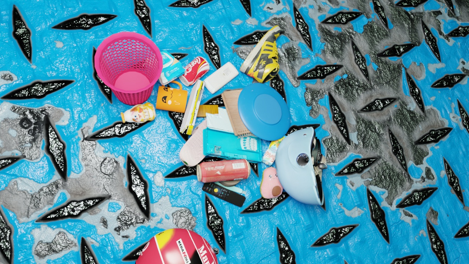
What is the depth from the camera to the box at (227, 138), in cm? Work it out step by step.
Opposite edges: (202, 140), (260, 140)
Real size across the line of sight ≈ 19.7 cm
Size in pixels = 260 − 202 = 58 px
Focal length ≈ 340 px
Distance = focal length × real size / size in pixels = 340 × 19.7 / 58 = 115.5 cm
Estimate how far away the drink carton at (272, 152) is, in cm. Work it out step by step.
Opposite edges: (283, 136), (269, 165)
Real size across the line of sight ≈ 11.9 cm
Size in pixels = √((283 − 269)² + (165 − 136)²) = 32 px
Distance = focal length × real size / size in pixels = 340 × 11.9 / 32 = 126.4 cm
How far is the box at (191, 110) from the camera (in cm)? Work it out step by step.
Opposite edges: (200, 80), (185, 133)
Real size across the line of sight ≈ 18.7 cm
Size in pixels = √((200 − 185)² + (133 − 80)²) = 55 px
Distance = focal length × real size / size in pixels = 340 × 18.7 / 55 = 115.6 cm
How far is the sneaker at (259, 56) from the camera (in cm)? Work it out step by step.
Opposite edges: (279, 27), (243, 72)
Real size across the line of sight ≈ 21.9 cm
Size in pixels = √((279 − 243)² + (72 − 27)²) = 58 px
Distance = focal length × real size / size in pixels = 340 × 21.9 / 58 = 128.4 cm
